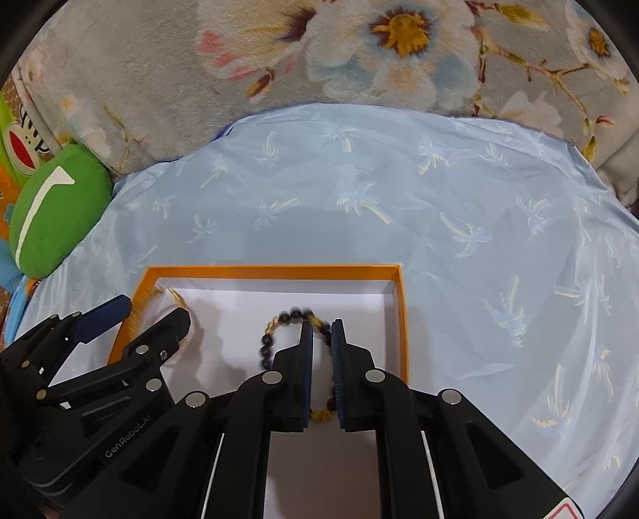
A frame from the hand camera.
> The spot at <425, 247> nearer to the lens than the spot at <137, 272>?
yes
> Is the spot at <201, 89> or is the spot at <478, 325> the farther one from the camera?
spot at <201, 89>
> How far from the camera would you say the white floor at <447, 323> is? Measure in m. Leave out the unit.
0.149
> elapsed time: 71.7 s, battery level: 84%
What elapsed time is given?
71.7 s
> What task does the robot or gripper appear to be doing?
It seems to be picking up or placing a beaded bracelet in a shallow box.
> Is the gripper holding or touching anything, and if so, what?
Its jaws are around part of a dark beaded bracelet, though a firm grip isn't clear.
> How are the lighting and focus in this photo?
Soft, even light and mostly sharp focus
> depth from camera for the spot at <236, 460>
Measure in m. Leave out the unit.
0.043
